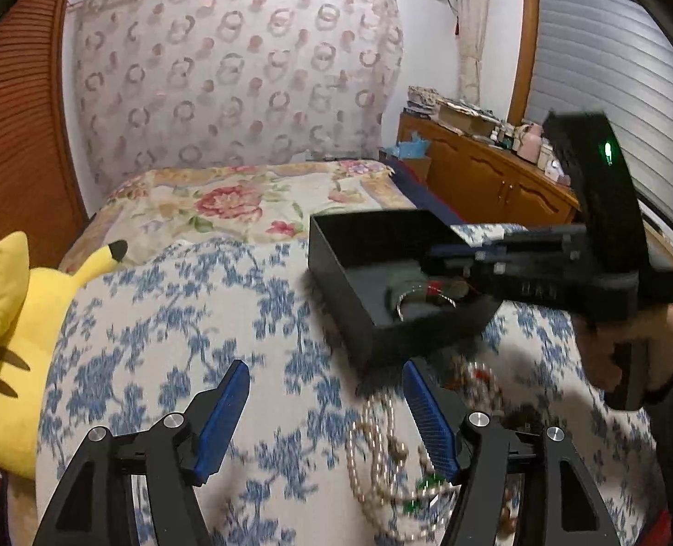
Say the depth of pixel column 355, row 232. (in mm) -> Depth: 264 millimeters.
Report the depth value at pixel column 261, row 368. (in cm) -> The depth is 18.7 centimeters.
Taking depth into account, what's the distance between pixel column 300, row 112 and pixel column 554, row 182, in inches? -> Roughly 64.4 inches.
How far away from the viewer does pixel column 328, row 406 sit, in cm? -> Roughly 17.0 centimeters.
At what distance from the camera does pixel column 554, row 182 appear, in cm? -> 105.0 centimeters or so.
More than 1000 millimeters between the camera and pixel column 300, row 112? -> Yes
